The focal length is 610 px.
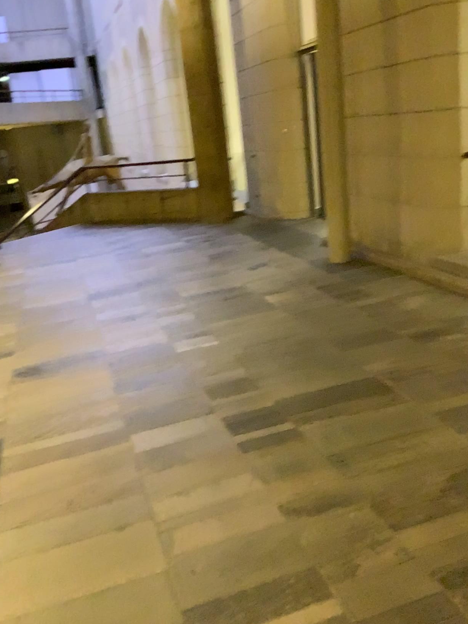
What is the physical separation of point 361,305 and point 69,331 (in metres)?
2.20

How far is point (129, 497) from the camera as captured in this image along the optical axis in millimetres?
2497

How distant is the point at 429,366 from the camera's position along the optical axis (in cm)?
336

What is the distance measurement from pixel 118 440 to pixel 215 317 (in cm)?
177

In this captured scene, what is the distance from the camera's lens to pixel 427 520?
2.14 m

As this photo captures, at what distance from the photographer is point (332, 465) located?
8.36 feet

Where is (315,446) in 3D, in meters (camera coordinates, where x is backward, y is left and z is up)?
(-2.72, -0.36, -0.60)

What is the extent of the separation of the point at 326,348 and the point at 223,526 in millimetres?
1743

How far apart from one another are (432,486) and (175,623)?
109cm

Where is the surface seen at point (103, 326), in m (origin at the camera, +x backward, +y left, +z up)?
(-4.71, 1.00, -0.11)

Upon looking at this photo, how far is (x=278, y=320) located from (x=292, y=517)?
2233 mm

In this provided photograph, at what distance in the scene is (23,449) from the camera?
301cm

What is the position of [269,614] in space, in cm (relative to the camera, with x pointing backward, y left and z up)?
(-183, -11, -90)

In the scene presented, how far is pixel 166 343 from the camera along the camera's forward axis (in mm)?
4228

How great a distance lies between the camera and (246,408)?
316cm

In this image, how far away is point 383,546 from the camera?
2.04 meters

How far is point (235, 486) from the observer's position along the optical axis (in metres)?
2.49

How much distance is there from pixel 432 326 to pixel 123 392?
78.2 inches
